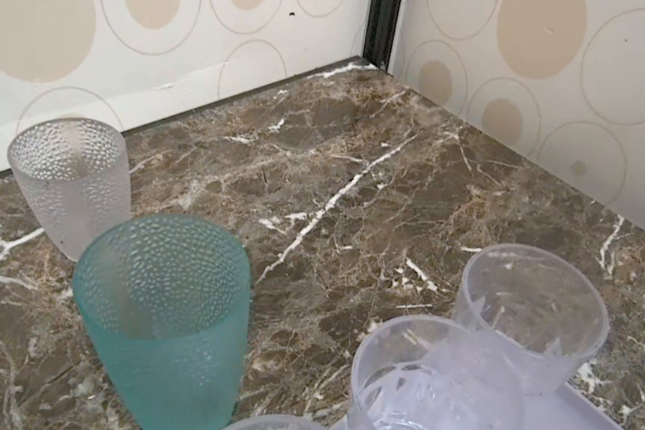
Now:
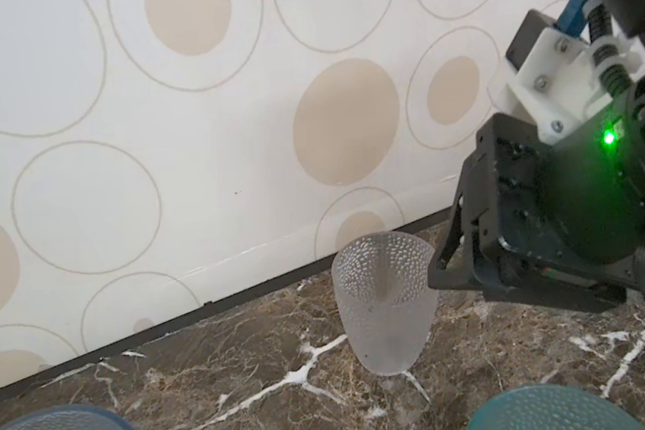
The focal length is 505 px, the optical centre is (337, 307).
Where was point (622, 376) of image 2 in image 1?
[296, 245]
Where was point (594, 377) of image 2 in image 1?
[274, 248]
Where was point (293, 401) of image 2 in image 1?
out of view
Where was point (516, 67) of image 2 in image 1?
moved
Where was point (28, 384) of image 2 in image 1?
out of view
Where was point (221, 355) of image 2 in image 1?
out of view
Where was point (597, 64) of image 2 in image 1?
moved
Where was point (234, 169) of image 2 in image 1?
out of view
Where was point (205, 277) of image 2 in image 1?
out of view
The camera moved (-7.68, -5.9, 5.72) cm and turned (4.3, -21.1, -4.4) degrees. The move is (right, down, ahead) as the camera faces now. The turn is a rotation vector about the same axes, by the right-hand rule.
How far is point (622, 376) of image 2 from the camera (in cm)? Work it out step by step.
Match in image 1: (296, 245)
Lens distortion: small
With the camera's turn undone = (296, 245) rotated by (-4.3, 21.1, 4.4) degrees = (489, 286)
Disparity in x = 489 − 622 = -133 px
Pixels from centre = 489 − 337 = 152 px
Depth = (focal length × move right − pixels from centre × move ahead) ÷ disparity = (505 × (-7.68) − 152 × 5.72) ÷ (-133) = (-3878.4 − 869.44) ÷ (-133) = -4747.84 ÷ (-133) = 35.7 cm
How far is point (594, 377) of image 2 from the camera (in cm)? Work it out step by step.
Match in image 1: (274, 248)
Lens distortion: small
With the camera's turn undone = (274, 248) rotated by (-4.3, 21.1, 4.4) degrees = (466, 288)
Disparity in x = 466 − 594 = -128 px
Pixels from centre = 466 − 337 = 129 px
Depth = (focal length × move right − pixels from centre × move ahead) ÷ disparity = (505 × (-7.68) − 129 × 5.72) ÷ (-128) = (-3878.4 − 737.88) ÷ (-128) = -4616.28 ÷ (-128) = 36.1 cm
